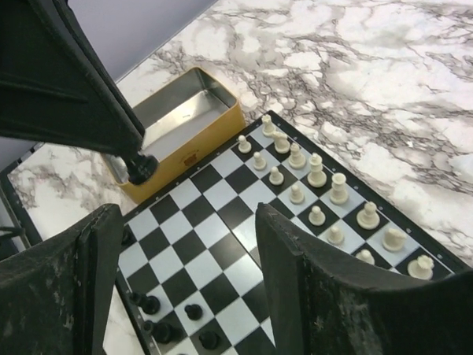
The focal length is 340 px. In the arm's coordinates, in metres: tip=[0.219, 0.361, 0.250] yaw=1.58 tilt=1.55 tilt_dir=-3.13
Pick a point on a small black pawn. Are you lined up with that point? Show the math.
Small black pawn: pixel (194, 311)
Going straight down, the gripper lands at: (267, 329)
Error right in the image: about -0.069 m
Error up in the image: about 0.021 m
Image right, in the arm's axes = (cos(yaw), sin(yaw)) = (cos(1.58), sin(1.58)) = (-0.009, 1.000)
Image up, in the arm's axes = (-sin(yaw), cos(yaw)) = (-1.000, -0.009)
Move = error right * image right + error up * image up = -0.069 * (-0.009, 1.000) + 0.021 * (-1.000, -0.009) = (-0.020, -0.069) m
New position = tip + move = (0.219, 0.361) + (-0.020, -0.069) = (0.199, 0.292) m
Length of the move = sqrt((-0.020)^2 + (-0.069)^2) = 0.072 m
Lined up (within 0.02 m)? 0.072 >= 0.02, so no
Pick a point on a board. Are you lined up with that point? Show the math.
Board: pixel (189, 258)
Going straight down, the gripper lands at: (267, 329)
Error right in the image: about -0.075 m
Error up in the image: about 0.078 m
Image right, in the arm's axes = (cos(yaw), sin(yaw)) = (cos(1.58), sin(1.58)) = (-0.009, 1.000)
Image up, in the arm's axes = (-sin(yaw), cos(yaw)) = (-1.000, -0.009)
Move = error right * image right + error up * image up = -0.075 * (-0.009, 1.000) + 0.078 * (-1.000, -0.009) = (-0.077, -0.076) m
New position = tip + move = (0.219, 0.361) + (-0.077, -0.076) = (0.142, 0.285) m
Length of the move = sqrt((-0.077)^2 + (-0.076)^2) = 0.108 m
Lined up (within 0.02 m)? 0.108 >= 0.02, so no
